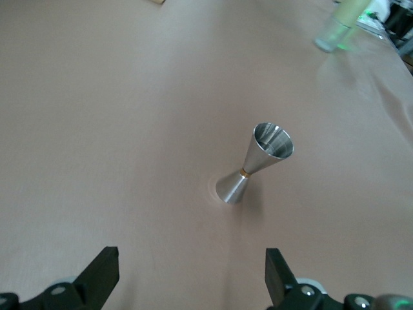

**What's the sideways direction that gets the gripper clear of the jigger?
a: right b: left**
b

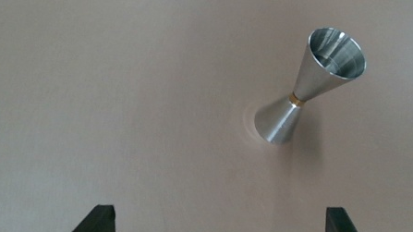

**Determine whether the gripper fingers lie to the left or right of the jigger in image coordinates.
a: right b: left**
b

